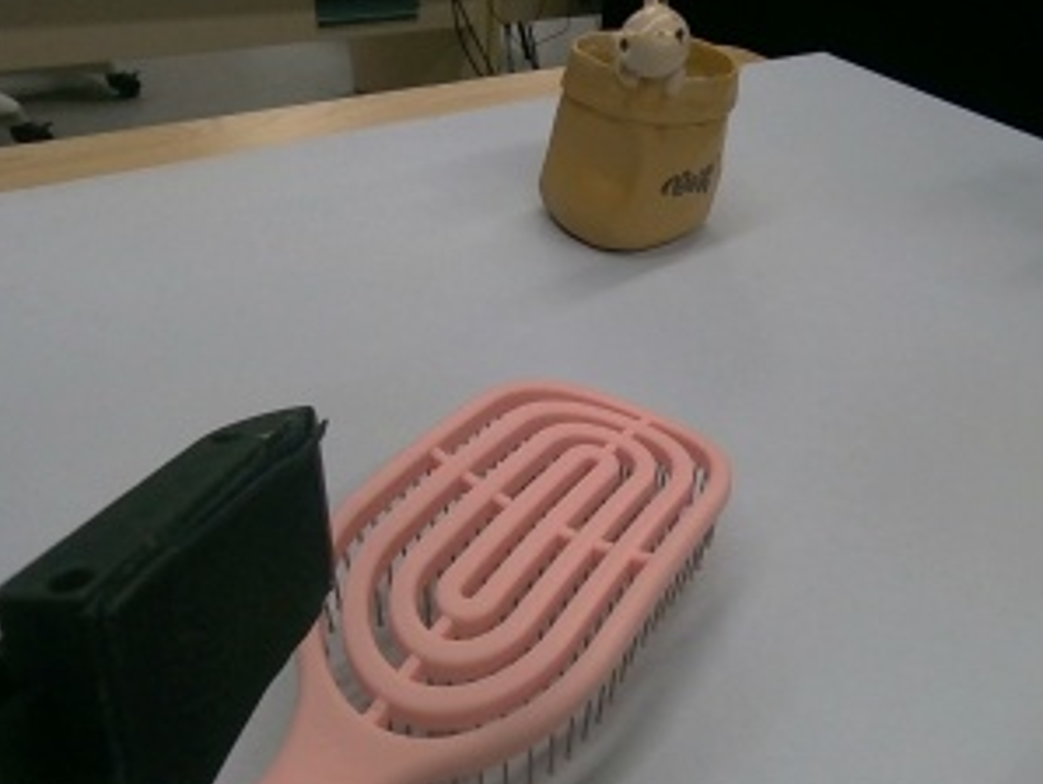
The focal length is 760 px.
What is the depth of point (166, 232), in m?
0.309
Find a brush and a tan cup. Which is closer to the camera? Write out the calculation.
Brush: pixel (523, 537), depth ≈ 18.0 cm
Tan cup: pixel (631, 169), depth ≈ 32.1 cm
Comparison: 18.0 < 32.1
Closer: brush
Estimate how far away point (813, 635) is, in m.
0.203
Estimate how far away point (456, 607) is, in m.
0.159
